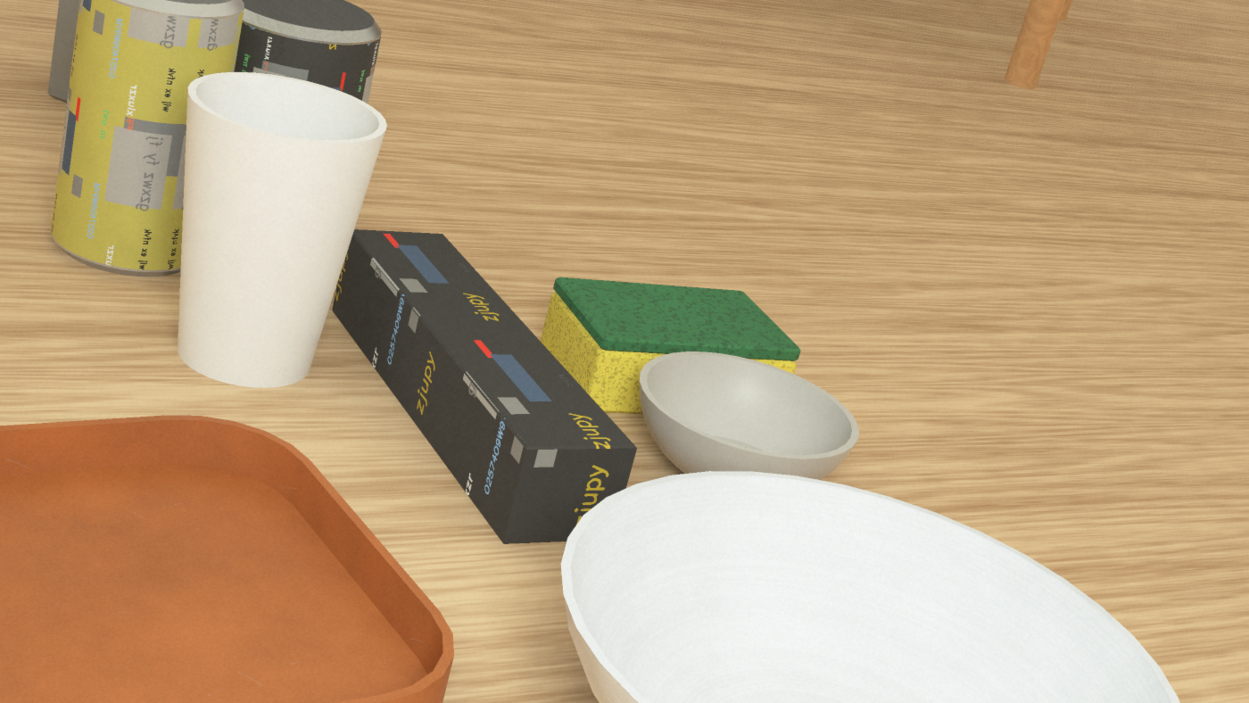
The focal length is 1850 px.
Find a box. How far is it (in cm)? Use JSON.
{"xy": [480, 385], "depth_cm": 68.1}
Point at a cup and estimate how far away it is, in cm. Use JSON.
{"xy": [267, 220], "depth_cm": 68.8}
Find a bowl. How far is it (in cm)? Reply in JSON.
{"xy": [742, 417], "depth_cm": 78.4}
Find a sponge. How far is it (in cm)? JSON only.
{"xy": [650, 328], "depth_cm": 78.4}
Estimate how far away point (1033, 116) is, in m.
1.491
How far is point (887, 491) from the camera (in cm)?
77.9
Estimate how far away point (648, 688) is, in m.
0.579
